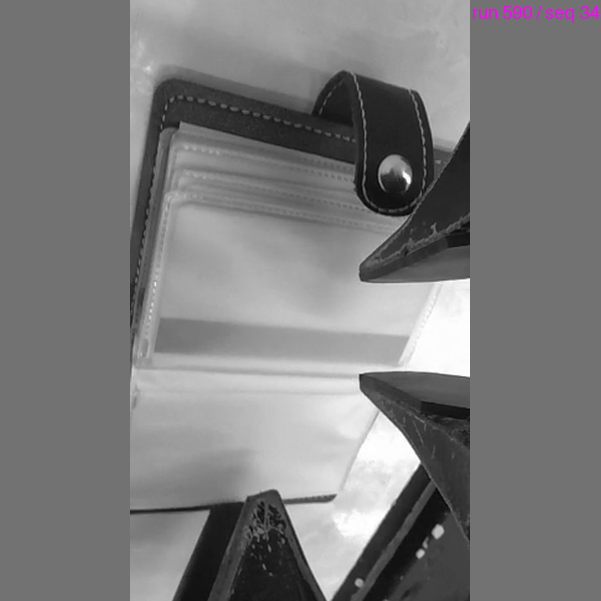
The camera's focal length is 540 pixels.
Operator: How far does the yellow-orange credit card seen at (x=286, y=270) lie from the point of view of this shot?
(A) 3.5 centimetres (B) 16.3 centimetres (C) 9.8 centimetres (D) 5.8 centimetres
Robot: B
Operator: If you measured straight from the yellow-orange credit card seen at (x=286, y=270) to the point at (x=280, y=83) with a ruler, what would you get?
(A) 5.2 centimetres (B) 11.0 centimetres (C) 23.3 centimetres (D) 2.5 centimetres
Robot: A
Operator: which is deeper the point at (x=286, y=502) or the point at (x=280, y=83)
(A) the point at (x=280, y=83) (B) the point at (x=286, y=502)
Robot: B
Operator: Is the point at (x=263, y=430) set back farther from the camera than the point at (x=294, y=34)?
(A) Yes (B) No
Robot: A
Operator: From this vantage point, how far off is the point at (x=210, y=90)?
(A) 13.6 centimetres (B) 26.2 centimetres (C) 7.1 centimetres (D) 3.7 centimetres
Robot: A
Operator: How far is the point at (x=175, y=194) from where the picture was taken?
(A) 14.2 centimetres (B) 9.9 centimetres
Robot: A
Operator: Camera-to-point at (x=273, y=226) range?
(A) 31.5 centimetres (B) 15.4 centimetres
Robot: B
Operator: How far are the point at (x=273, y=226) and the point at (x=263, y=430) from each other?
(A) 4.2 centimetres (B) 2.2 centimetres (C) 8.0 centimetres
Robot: C
